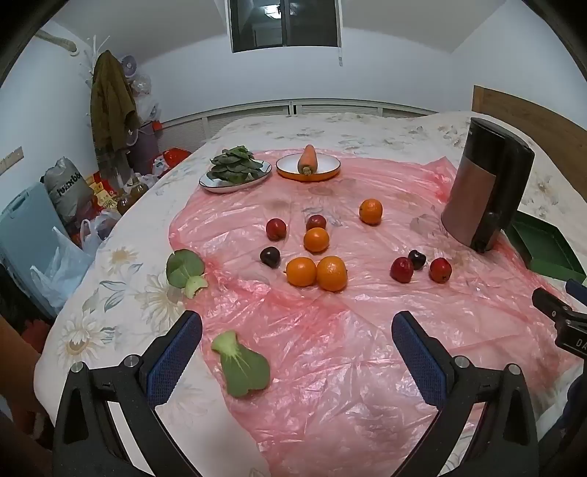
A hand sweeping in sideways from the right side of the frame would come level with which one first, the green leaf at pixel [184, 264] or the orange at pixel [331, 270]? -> The orange
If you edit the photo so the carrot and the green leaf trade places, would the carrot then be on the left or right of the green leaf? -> Left
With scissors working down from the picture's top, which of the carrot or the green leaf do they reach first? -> The carrot
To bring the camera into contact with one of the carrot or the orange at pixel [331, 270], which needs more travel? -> The carrot
